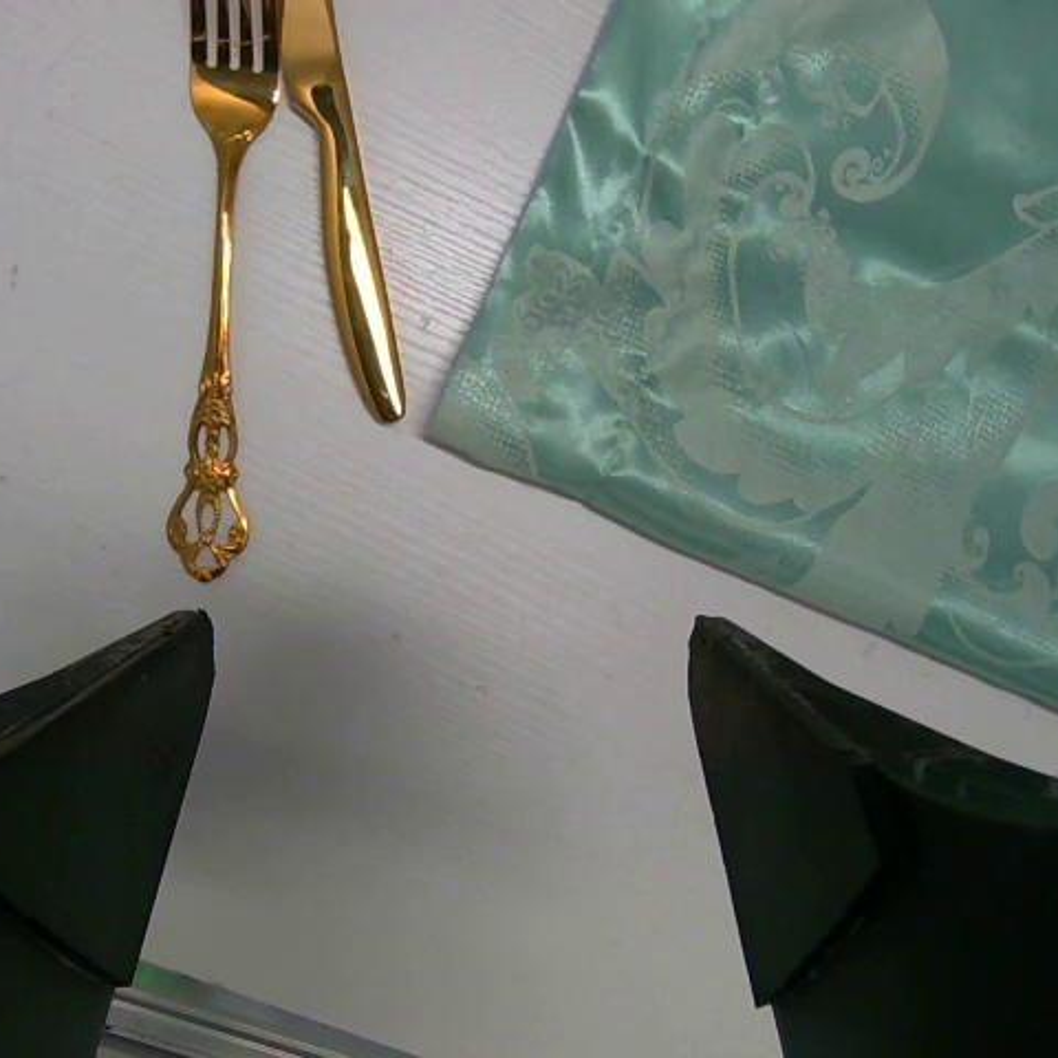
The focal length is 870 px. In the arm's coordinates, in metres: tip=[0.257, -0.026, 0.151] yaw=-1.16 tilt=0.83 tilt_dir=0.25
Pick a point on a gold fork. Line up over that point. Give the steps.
Gold fork: at (219, 287)
Going straight down, the gripper lands at: (392, 557)
Gap right in the picture: about -0.053 m
Gap up in the picture: about 0.085 m
Picture right, in the arm's axes = (cos(yaw), sin(yaw)) = (cos(-1.16), sin(-1.16)) = (0.399, -0.917)
Picture up, in the arm's axes = (-sin(yaw), cos(yaw)) = (0.917, 0.399)
Move = gap right * picture right + gap up * picture up = -0.053 * (0.399, -0.917) + 0.085 * (0.917, 0.399) = (0.057, 0.083) m
Target = tip + move = (0.257, -0.026) + (0.057, 0.083) = (0.314, 0.057) m
Distance to move = sqrt(0.057^2 + 0.083^2) = 0.101 m
Lined up already (within 0.02 m)? 0.101 >= 0.02, so no
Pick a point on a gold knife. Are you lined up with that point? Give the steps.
Gold knife: at (344, 221)
Going straight down, the gripper lands at: (392, 557)
Gap right in the picture: about -0.015 m
Gap up in the picture: about 0.107 m
Picture right, in the arm's axes = (cos(yaw), sin(yaw)) = (cos(-1.16), sin(-1.16)) = (0.399, -0.917)
Picture up, in the arm's axes = (-sin(yaw), cos(yaw)) = (0.917, 0.399)
Move = gap right * picture right + gap up * picture up = -0.015 * (0.399, -0.917) + 0.107 * (0.917, 0.399) = (0.092, 0.056) m
Target = tip + move = (0.257, -0.026) + (0.092, 0.056) = (0.349, 0.030) m
Distance to move = sqrt(0.092^2 + 0.056^2) = 0.108 m
Lined up (within 0.02 m)? 0.108 >= 0.02, so no
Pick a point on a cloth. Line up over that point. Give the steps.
Cloth: at (847, 331)
Going straight down, the gripper lands at: (392, 557)
Gap right in the picture: about 0.153 m
Gap up in the picture: about 0.075 m
Picture right, in the arm's axes = (cos(yaw), sin(yaw)) = (cos(-1.16), sin(-1.16)) = (0.399, -0.917)
Picture up, in the arm's axes = (-sin(yaw), cos(yaw)) = (0.917, 0.399)
Move = gap right * picture right + gap up * picture up = 0.153 * (0.399, -0.917) + 0.075 * (0.917, 0.399) = (0.130, -0.110) m
Target = tip + move = (0.257, -0.026) + (0.130, -0.110) = (0.387, -0.136) m
Distance to move = sqrt(0.130^2 + (-0.110)^2) = 0.170 m
Lined up already (within 0.02 m)? 0.170 >= 0.02, so no
